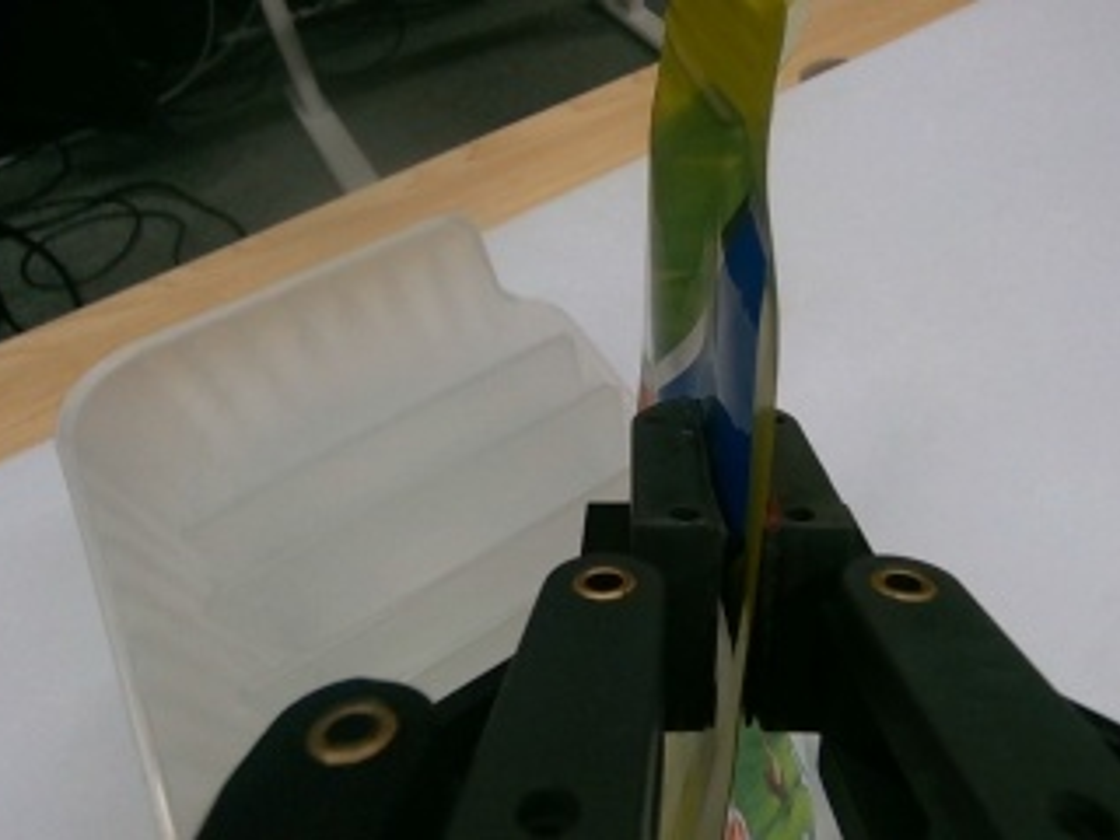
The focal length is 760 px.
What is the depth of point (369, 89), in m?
1.585
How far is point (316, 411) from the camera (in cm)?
23.8
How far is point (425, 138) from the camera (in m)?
1.483
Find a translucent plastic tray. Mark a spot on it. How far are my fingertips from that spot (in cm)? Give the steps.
Where the fingertips would meet: pixel (698, 470), depth: about 11.4 cm
Translucent plastic tray: pixel (341, 449), depth: about 24.0 cm
Forward = object depth - fingertip depth = 24.0 - 11.4 = 12.6 cm
Right of the fingertips: about -10.2 cm
Down from the fingertips: about 0.2 cm
Total distance = sqrt(forward^2 + right^2 + down^2) = sqrt(12.6^2 + (-10.2)^2 + 0.2^2) = 16.2 cm
